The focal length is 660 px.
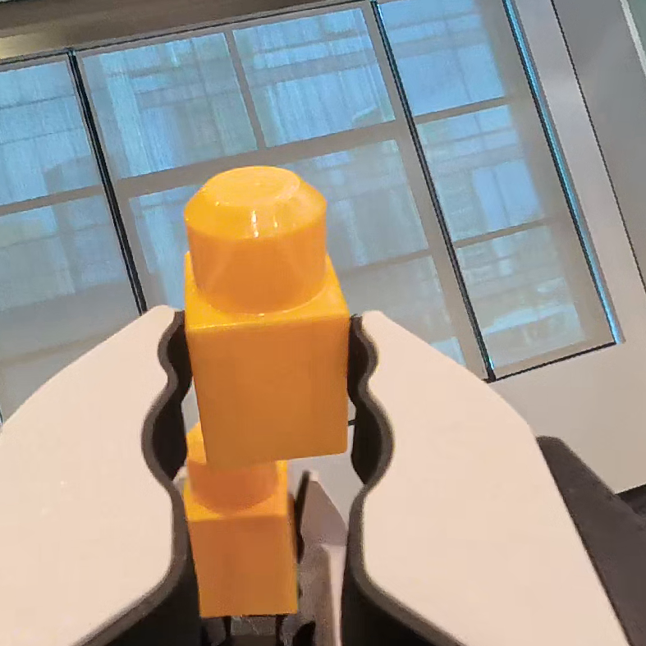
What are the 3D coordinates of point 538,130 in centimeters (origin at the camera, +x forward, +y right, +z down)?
(360.7, 110.2, -100.1)

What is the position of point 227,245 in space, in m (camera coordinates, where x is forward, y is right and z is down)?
(0.118, -0.018, -0.014)

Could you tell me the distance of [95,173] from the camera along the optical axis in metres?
3.042

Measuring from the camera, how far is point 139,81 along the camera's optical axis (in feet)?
10.351

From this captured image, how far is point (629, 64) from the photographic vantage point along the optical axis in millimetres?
3292

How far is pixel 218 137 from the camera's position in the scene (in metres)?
3.212

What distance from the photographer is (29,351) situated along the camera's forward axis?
2.849 meters

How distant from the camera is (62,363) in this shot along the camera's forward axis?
113.03 inches

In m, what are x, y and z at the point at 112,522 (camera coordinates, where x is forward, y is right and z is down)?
(0.077, -0.026, 0.024)

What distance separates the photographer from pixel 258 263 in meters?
0.119

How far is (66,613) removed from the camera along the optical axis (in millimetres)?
66

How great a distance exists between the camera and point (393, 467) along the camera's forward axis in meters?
0.089
